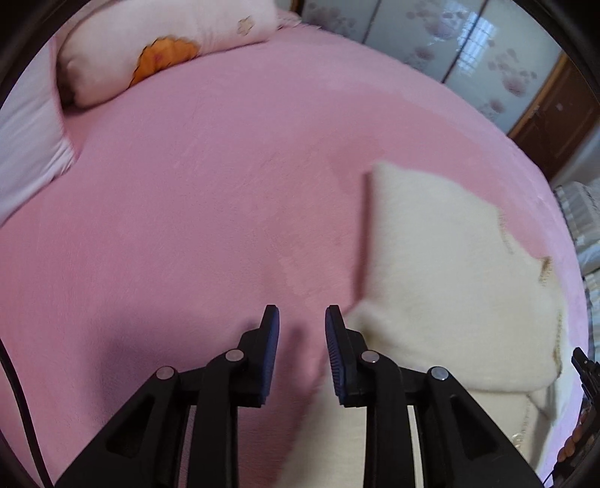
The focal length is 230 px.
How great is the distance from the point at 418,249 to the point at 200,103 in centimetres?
29.6

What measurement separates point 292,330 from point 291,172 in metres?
0.13

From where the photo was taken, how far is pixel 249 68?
315mm

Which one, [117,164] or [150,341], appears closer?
[150,341]

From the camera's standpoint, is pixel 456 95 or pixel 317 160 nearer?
pixel 317 160

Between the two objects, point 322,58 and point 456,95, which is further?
point 456,95

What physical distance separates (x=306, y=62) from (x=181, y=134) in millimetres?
387

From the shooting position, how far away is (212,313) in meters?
0.13

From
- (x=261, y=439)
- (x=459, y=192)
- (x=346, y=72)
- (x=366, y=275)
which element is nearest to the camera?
(x=261, y=439)

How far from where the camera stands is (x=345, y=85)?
347 millimetres

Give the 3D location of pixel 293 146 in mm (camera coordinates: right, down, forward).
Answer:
(-6, -107, 212)

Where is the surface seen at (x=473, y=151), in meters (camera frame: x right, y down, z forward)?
(0.381, -0.225, 0.361)

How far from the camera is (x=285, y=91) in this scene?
27.8 centimetres

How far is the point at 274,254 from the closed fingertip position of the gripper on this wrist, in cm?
4.4

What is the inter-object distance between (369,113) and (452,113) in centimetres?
44.1

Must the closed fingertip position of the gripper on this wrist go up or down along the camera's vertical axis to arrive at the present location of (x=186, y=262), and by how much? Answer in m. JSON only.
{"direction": "up", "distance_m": 0.029}

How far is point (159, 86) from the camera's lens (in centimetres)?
24.2

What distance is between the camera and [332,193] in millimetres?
190

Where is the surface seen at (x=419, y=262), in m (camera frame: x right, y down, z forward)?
(0.095, 0.007, 0.166)

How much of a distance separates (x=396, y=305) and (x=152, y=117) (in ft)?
1.05

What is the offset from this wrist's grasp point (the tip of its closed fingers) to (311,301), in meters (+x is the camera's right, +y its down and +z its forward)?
(0.008, -0.005, 0.011)

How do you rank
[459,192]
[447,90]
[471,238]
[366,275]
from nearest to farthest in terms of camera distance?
[366,275], [471,238], [459,192], [447,90]

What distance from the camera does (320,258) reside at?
15.7 cm

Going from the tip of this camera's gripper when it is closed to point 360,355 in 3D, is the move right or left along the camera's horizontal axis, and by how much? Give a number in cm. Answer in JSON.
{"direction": "right", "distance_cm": 2.3}

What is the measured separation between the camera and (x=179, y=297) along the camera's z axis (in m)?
0.12

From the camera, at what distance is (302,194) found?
0.18m

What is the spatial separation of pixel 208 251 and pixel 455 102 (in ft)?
3.34
